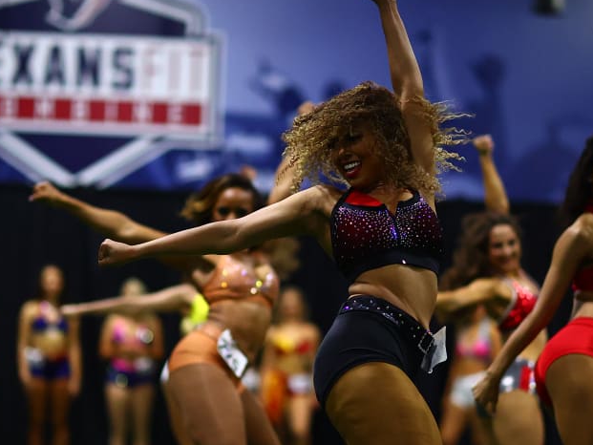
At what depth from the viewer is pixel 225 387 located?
4.85 metres

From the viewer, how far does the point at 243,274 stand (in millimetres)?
5158

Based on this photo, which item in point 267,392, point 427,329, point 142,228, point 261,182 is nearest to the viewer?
point 427,329

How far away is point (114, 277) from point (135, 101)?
225cm

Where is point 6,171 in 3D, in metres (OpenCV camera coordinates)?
(-2.89, -0.51, 13.10)

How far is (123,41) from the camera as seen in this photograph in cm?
1340

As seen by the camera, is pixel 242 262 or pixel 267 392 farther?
pixel 267 392

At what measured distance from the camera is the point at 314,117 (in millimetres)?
3240

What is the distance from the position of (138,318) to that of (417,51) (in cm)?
458

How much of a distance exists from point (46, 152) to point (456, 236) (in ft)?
14.1

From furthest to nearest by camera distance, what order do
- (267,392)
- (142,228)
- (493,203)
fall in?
(267,392)
(493,203)
(142,228)

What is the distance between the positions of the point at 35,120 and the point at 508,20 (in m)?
5.01

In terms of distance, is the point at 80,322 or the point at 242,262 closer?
the point at 242,262

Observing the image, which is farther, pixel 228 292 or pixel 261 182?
pixel 261 182

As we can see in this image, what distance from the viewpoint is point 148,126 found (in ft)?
43.4

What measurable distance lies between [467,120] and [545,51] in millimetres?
1124

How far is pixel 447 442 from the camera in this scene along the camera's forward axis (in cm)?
1037

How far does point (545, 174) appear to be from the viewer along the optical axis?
43.9 feet

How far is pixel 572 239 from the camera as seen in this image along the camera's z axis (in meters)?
3.95

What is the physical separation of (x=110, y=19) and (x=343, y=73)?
8.04 feet

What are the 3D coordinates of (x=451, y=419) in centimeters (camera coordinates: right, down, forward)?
(125, 160, 1050)

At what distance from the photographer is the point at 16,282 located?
465 inches

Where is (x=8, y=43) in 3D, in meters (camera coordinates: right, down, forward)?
(-2.90, -1.80, 13.25)
